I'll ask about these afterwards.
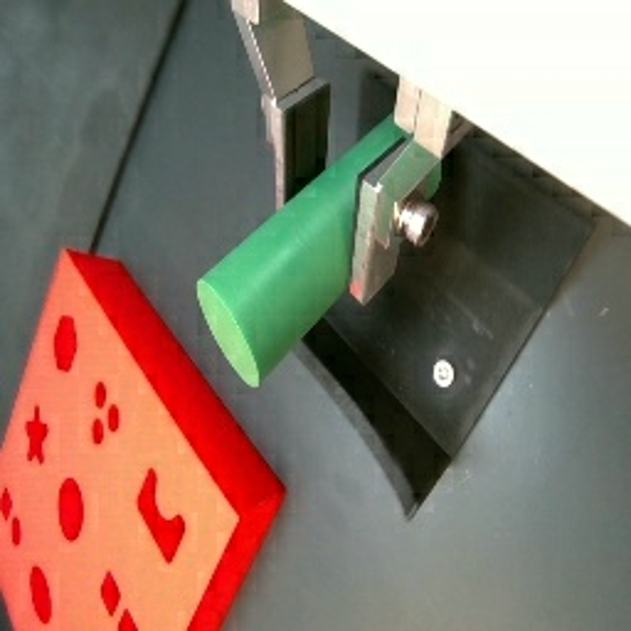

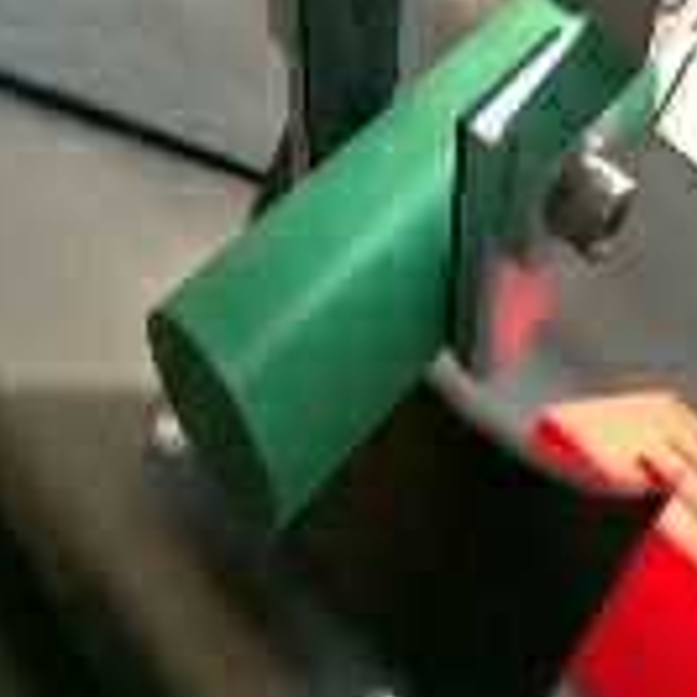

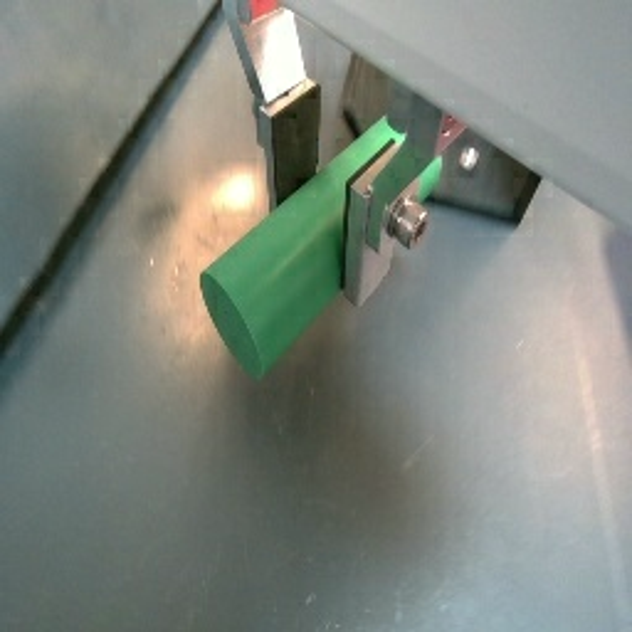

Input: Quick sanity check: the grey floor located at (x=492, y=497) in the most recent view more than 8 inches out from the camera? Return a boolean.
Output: False
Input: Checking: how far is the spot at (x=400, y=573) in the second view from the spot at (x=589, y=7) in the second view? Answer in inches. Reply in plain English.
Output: distance from the spot at (x=400, y=573) in the second view to the spot at (x=589, y=7) in the second view is roughly 4.6 inches
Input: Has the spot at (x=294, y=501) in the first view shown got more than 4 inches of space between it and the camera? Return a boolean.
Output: True
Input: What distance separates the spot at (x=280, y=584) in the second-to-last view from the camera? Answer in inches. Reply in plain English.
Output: The spot at (x=280, y=584) in the second-to-last view appears at a camera distance of 7.7 inches.
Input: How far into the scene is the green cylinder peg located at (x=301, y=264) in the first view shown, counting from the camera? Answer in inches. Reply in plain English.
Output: The camera depth at the green cylinder peg located at (x=301, y=264) in the first view shown is 5.2 inches.
